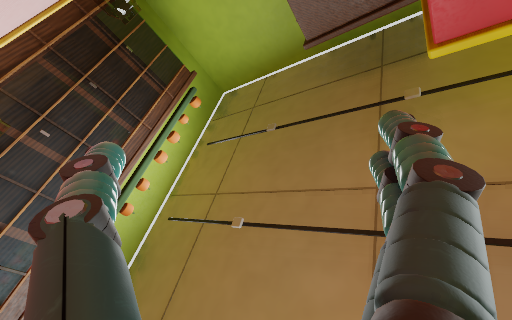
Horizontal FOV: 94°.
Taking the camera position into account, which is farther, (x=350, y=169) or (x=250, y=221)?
(x=250, y=221)

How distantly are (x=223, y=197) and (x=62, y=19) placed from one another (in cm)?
339.7

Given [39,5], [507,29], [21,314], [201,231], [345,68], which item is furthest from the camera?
[345,68]

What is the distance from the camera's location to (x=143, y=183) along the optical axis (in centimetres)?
386.8

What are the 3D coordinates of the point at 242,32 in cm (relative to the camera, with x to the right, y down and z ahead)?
(-29.1, -274.8, 517.1)

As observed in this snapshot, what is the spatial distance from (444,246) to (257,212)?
11.261ft

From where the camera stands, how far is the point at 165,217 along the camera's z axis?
15.472 feet

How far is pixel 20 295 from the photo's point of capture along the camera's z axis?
2682 mm

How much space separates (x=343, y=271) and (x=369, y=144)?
1.561 meters

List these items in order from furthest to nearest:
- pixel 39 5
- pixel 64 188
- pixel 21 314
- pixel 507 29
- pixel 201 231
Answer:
pixel 201 231
pixel 21 314
pixel 507 29
pixel 39 5
pixel 64 188

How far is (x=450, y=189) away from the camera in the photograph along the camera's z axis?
0.206ft

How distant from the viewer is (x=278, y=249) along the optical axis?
285.4cm

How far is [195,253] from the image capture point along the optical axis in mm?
3623

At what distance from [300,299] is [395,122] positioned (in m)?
2.691

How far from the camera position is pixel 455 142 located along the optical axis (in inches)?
95.65

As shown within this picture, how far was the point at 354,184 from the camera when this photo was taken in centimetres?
279.5

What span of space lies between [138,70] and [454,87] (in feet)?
14.514

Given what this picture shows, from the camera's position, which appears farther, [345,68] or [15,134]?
[345,68]

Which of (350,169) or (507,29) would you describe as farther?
(350,169)

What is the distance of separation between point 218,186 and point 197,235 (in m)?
0.916

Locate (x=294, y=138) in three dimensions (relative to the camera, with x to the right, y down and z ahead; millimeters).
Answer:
(628, -351, 3912)

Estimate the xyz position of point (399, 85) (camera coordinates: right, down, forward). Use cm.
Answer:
(197.9, -102.7, 330.8)

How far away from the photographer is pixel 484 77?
7.938ft
